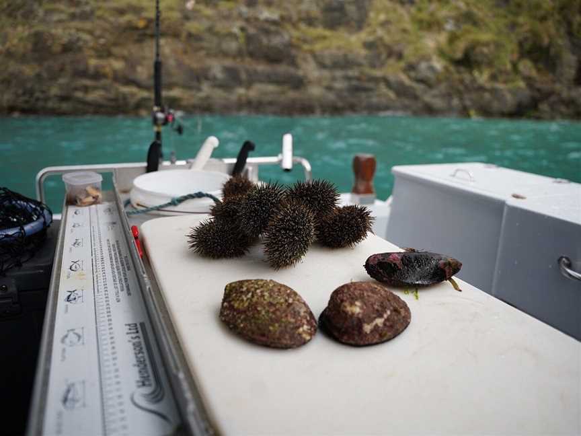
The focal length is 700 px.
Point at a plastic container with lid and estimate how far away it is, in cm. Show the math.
Pixel: (83, 188)
Opposite edges: (64, 184), (101, 192)
Apparent size = √((101 − 64)² + (192 − 184)²) = 38 px
Real size ≈ 9.4 cm
Depth = focal length × real size ÷ apparent size = 700 × 9.4 ÷ 38 = 173.2 cm
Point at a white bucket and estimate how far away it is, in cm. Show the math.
Pixel: (175, 188)
Opposite edges: (130, 194), (229, 177)
Apparent size = √((229 − 130)² + (194 − 177)²) = 100 px
Real size ≈ 26.1 cm
Depth = focal length × real size ÷ apparent size = 700 × 26.1 ÷ 100 = 182.7 cm
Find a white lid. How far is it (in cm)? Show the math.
Pixel: (82, 177)
Opposite edges: (62, 178), (102, 177)
Apparent size = √((102 − 62)² + (178 − 177)²) = 40 px
Real size ≈ 10.2 cm
Depth = focal length × real size ÷ apparent size = 700 × 10.2 ÷ 40 = 178.5 cm
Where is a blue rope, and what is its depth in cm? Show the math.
Pixel: (171, 202)
Opposite edges: (126, 211), (218, 198)
Apparent size = √((218 − 126)² + (211 − 198)²) = 93 px
Real size ≈ 22.5 cm
Depth = focal length × real size ÷ apparent size = 700 × 22.5 ÷ 93 = 169.4 cm
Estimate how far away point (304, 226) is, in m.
1.319
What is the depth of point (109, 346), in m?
1.124
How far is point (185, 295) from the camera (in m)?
1.235
